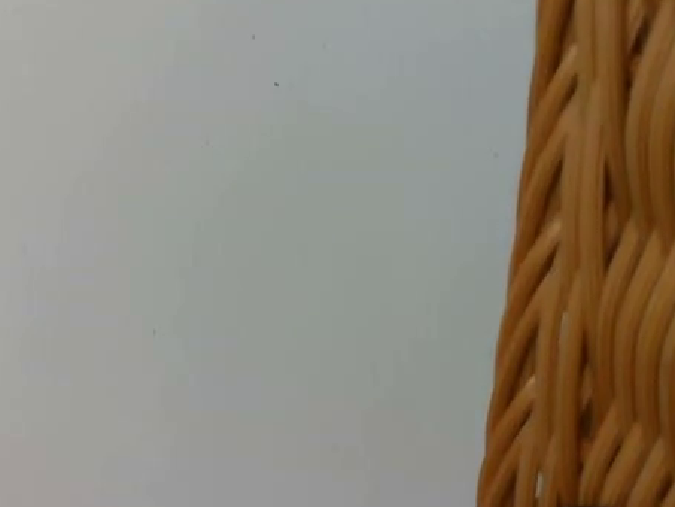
How far away from the viewer does point column 23, row 419 sit?
A. 40.4 cm
B. 65.9 cm
C. 24.8 cm
Answer: C.
Find which of point column 487, row 161 and point column 61, row 322 lies farther from the camera.
A. point column 61, row 322
B. point column 487, row 161
Answer: B.
How far into the scene is point column 148, row 270, counting from the camera?
A. 25.9 cm
B. 17.6 cm
C. 11.9 cm
Answer: A.
What's the spatial distance between point column 23, row 419 and point column 403, row 17?
A. 16.3 cm
B. 32.6 cm
Answer: A.
From the camera's point of view, is point column 225, row 294 more than 40 cm away?
A. No
B. Yes
Answer: A.
please estimate depth for point column 487, row 155
A. 29.7 cm
B. 19.4 cm
Answer: A.
what depth is point column 403, row 17 at
A. 28.5 cm
B. 90.7 cm
C. 50.9 cm
D. 16.0 cm
Answer: A.
